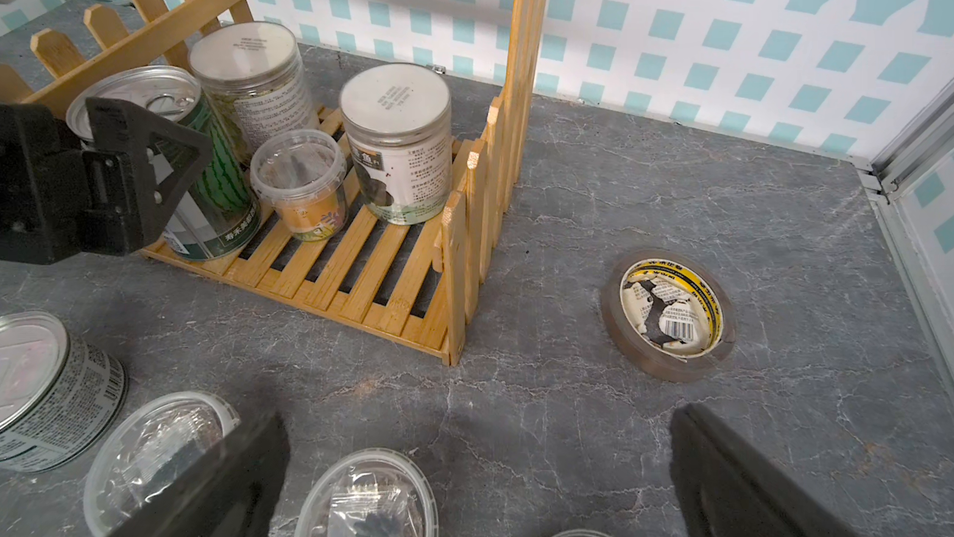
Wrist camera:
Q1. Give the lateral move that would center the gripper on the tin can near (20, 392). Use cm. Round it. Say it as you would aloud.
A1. Twenty-six centimetres to the left

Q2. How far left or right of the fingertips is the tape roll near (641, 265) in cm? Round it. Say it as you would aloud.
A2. Fourteen centimetres to the right

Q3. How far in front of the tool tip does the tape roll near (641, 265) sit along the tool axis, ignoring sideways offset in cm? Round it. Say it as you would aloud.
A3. Twenty-four centimetres

